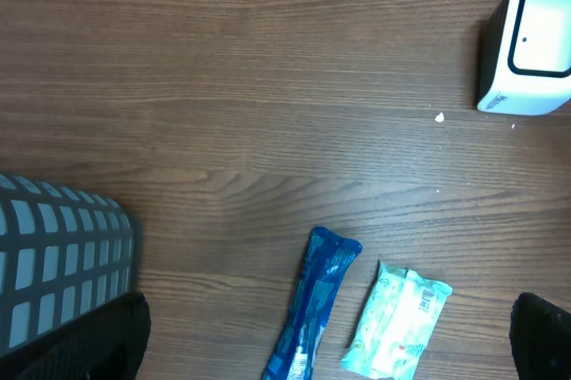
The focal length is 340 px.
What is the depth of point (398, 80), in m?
0.42
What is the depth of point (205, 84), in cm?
42.5
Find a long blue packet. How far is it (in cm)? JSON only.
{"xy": [334, 251], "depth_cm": 37.7}
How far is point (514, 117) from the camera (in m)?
0.41
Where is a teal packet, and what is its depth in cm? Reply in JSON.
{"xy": [406, 300], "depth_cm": 37.3}
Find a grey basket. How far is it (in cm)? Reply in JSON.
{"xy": [61, 232], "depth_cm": 25.3}
